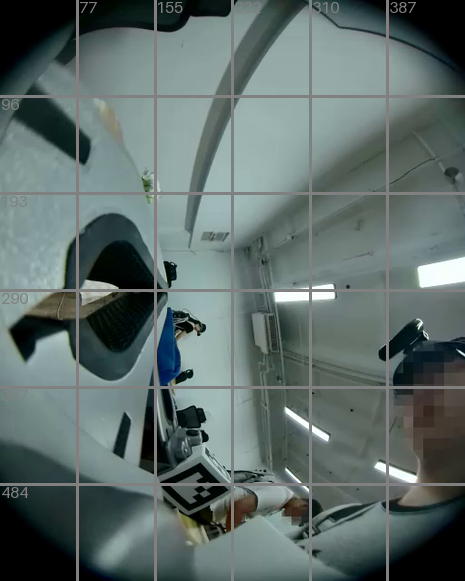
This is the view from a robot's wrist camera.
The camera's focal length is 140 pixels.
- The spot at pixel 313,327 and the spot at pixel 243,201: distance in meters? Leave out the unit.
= 2.58
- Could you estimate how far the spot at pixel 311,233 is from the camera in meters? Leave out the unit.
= 2.05
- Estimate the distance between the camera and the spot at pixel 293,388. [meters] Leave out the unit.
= 3.25
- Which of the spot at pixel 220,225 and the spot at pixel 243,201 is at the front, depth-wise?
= spot at pixel 243,201
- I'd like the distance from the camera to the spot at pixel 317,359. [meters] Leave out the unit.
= 2.39
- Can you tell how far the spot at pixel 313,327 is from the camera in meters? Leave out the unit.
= 2.45
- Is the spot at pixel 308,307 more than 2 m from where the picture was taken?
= yes
